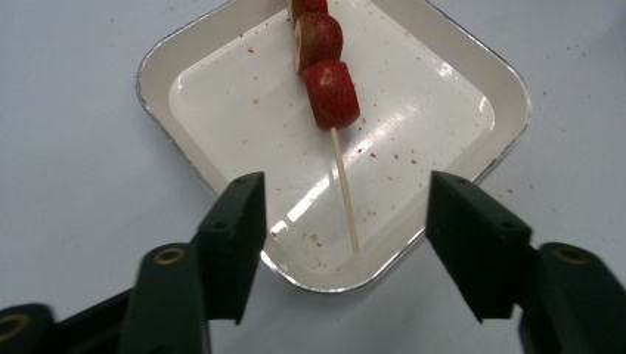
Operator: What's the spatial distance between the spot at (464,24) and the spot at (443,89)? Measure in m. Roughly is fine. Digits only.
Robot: 0.06
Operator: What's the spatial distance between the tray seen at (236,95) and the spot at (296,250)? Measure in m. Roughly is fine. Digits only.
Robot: 0.09
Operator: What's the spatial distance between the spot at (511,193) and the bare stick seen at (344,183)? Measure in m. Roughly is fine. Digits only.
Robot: 0.08
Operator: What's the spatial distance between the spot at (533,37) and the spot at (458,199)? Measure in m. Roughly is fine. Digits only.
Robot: 0.17
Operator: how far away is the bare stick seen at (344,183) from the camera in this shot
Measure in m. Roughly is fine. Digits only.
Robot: 0.15
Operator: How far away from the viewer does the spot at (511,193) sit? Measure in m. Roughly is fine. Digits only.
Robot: 0.15
